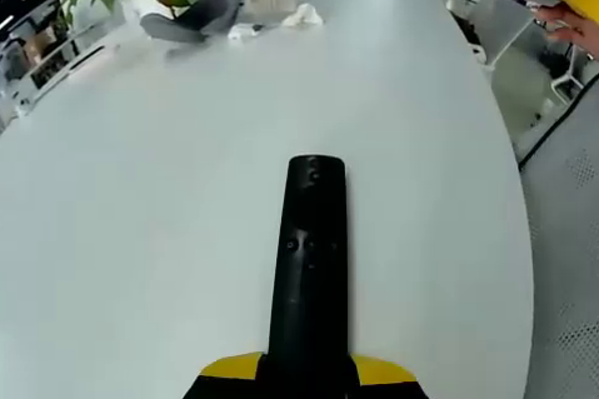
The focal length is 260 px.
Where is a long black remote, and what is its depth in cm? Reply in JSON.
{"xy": [305, 367], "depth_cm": 10.1}
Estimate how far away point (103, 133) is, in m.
0.227
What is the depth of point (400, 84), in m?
0.251
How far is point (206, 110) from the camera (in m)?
0.229
